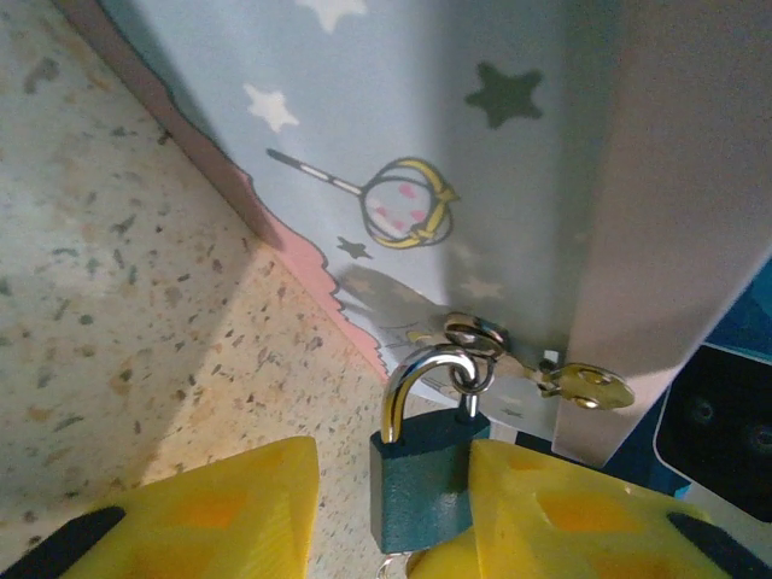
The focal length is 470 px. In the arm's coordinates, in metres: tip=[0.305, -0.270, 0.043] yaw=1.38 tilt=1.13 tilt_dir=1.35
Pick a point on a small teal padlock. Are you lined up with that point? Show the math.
Small teal padlock: pixel (422, 489)
Going straight down, the gripper lands at: (392, 461)
Offset right in the image ≈ 0.000 m
Offset up in the image ≈ -0.004 m
Image right, in the arm's axes = (cos(yaw), sin(yaw)) = (cos(1.38), sin(1.38)) = (0.190, 0.982)
Image up, in the arm's axes = (-sin(yaw), cos(yaw)) = (-0.982, 0.190)
Move = offset right × image right + offset up × image up = 0.000 × (0.190, 0.982) + (-0.004) × (-0.982, 0.190) = (0.004, -0.001) m
New position = tip + move = (0.305, -0.270) + (0.004, -0.001) = (0.309, -0.271) m
Length of the move = √(0.004² + (-0.001)²) = 0.004 m
Lined up (within 0.02 m)? 0.004 < 0.02, so yes
